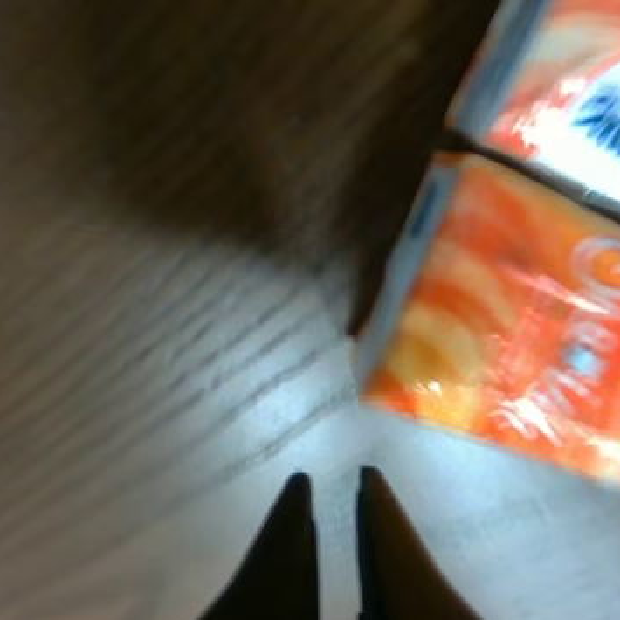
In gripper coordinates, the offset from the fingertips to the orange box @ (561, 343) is 4.6 centimeters right, 2.0 centimeters up and 2.7 centimeters forward.
